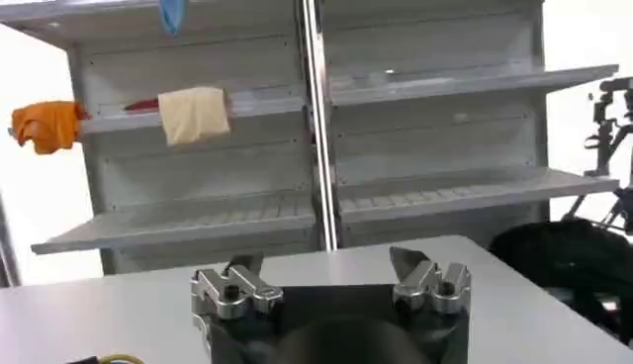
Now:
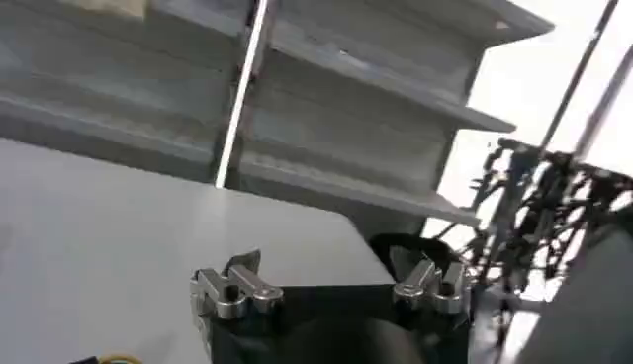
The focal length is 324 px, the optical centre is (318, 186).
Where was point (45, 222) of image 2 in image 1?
[153, 311]
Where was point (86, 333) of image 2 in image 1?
out of view
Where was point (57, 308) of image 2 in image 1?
out of view
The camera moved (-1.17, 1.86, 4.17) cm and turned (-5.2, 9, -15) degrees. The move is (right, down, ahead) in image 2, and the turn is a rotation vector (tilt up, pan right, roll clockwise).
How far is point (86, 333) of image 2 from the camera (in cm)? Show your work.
In image 1: out of view, so can't triangulate
Estimated depth ≈ 23.0 cm
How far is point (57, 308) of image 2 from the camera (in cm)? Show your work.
In image 1: out of view, so can't triangulate
Estimated depth ≈ 24.7 cm
